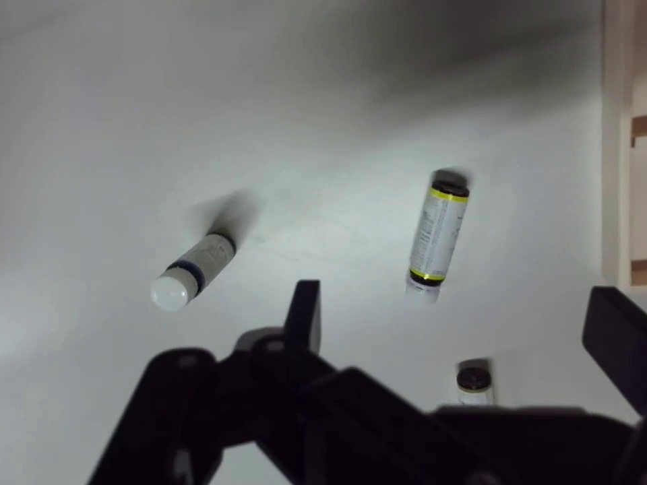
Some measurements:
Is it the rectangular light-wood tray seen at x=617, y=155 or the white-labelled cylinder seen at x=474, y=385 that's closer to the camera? The rectangular light-wood tray.
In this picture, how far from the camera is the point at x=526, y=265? 32.1 centimetres.
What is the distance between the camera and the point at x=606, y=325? 14.1 centimetres.
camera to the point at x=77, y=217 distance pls 36.0 centimetres.
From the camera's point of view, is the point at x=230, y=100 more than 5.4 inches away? Yes.
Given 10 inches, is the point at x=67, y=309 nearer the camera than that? No.
